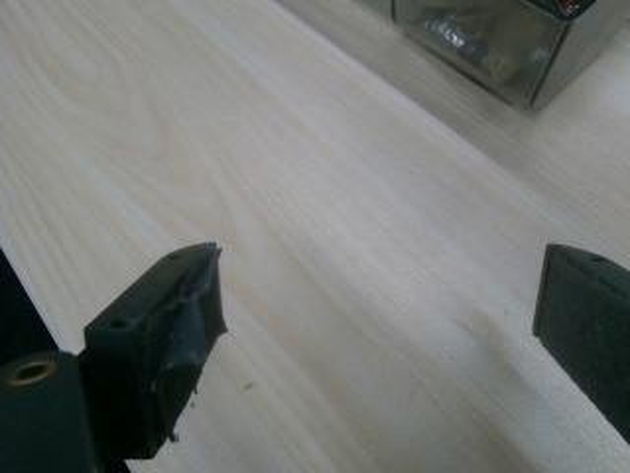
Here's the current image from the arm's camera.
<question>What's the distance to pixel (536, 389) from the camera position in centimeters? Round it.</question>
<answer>~11 cm</answer>
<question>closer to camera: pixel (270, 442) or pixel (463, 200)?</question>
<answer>pixel (270, 442)</answer>
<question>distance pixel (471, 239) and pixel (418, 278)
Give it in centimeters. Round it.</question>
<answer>~2 cm</answer>
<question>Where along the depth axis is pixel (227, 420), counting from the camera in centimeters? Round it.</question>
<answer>~12 cm</answer>
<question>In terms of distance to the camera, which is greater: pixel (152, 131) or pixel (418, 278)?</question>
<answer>pixel (152, 131)</answer>
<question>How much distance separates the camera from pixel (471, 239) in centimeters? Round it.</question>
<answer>~13 cm</answer>
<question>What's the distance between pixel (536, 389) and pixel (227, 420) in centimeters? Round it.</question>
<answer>~8 cm</answer>
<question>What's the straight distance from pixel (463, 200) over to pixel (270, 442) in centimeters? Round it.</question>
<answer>~9 cm</answer>
